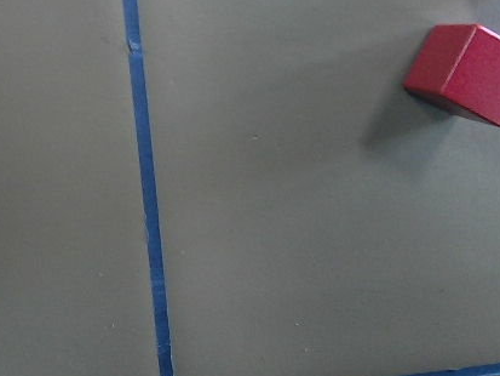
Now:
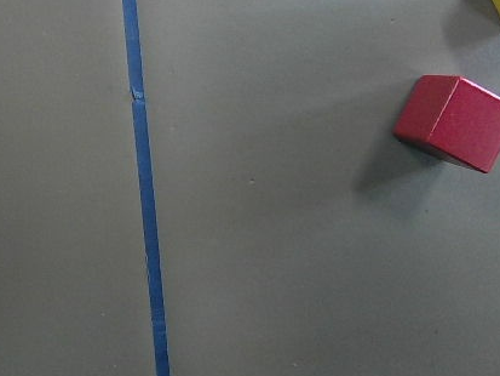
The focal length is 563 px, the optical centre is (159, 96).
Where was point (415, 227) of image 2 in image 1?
[424, 183]
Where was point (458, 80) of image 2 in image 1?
[475, 29]
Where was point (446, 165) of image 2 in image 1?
[457, 119]
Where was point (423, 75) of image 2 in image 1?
[436, 25]
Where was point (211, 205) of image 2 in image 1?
[212, 162]
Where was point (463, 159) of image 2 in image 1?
[477, 112]
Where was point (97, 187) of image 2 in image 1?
[92, 144]
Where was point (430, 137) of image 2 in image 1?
[443, 90]
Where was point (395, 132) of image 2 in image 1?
[405, 85]
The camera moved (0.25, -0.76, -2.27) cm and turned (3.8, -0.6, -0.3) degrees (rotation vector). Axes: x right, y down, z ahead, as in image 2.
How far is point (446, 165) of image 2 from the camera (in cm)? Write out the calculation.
Match in image 1: (457, 119)
Lens distortion: small
With the camera's turn undone = (457, 119) rotated by (-3.8, 0.6, 0.3) degrees = (466, 158)
Disparity in x = 466 − 446 = 20 px
Pixels from centre = 466 − 159 = 307 px
Depth = (focal length × move right − pixels from centre × move ahead) / disparity = (563 × 0.25 − 307 × (-2.27)) / 20 = (140.75 − (-696.89)) / 20 = 837.64 / 20 = 41.9 cm
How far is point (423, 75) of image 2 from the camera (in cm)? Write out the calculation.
Match in image 1: (436, 25)
Lens distortion: small
With the camera's turn undone = (436, 25) rotated by (-3.8, 0.6, 0.3) degrees = (442, 64)
Disparity in x = 442 − 423 = 19 px
Pixels from centre = 442 − 159 = 283 px
Depth = (focal length × move right − pixels from centre × move ahead) / disparity = (563 × 0.25 − 283 × (-2.27)) / 19 = (140.75 − (-642.41)) / 19 = 783.16 / 19 = 41.2 cm
